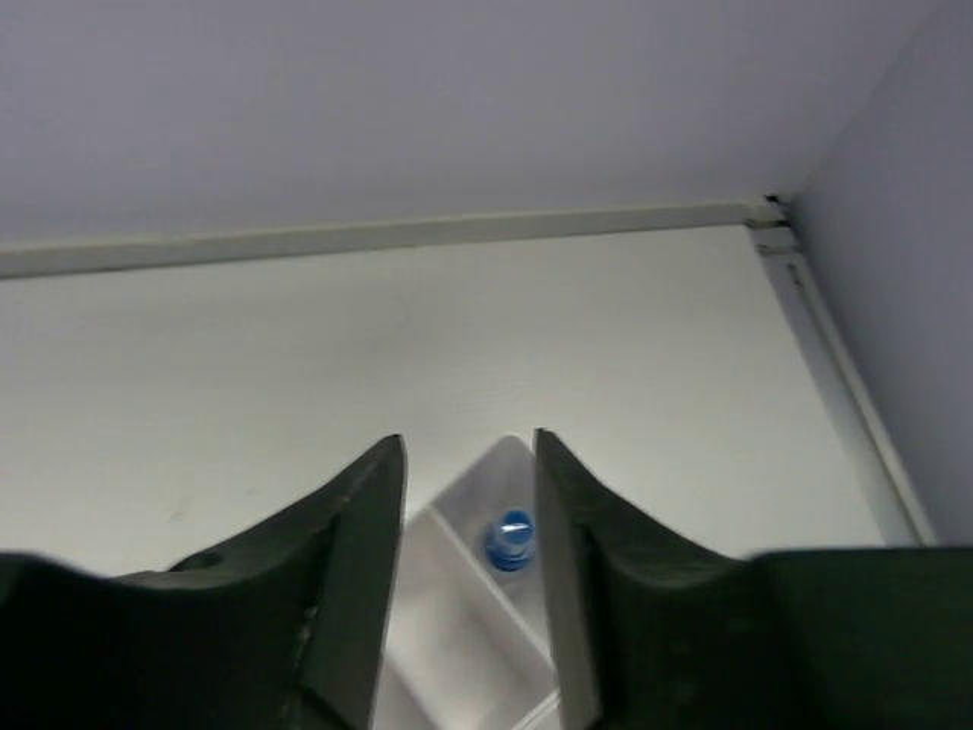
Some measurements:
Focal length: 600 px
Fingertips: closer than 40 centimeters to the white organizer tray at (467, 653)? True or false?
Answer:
true
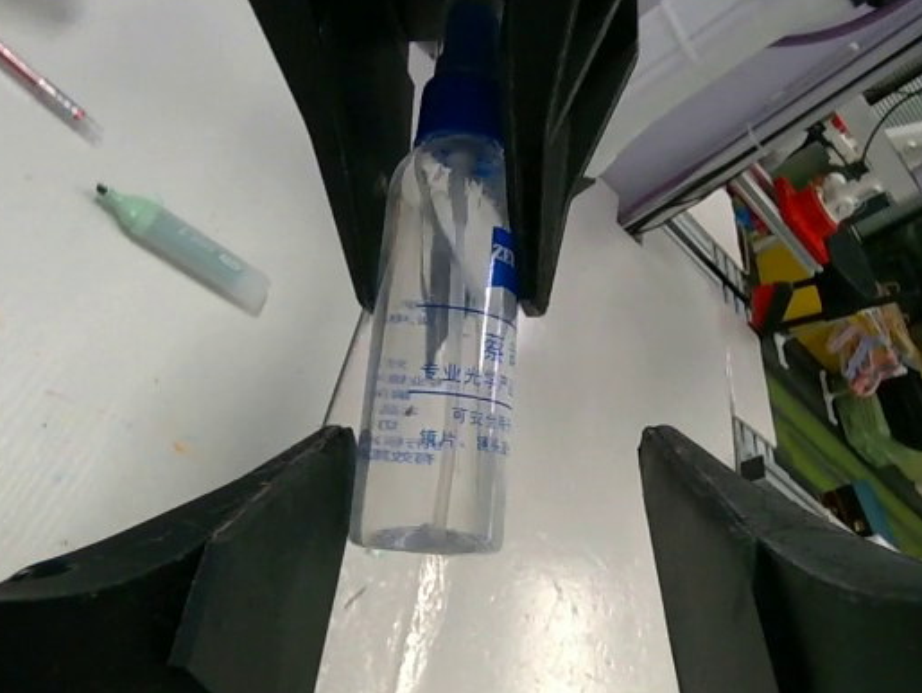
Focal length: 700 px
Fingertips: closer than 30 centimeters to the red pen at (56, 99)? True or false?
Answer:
false
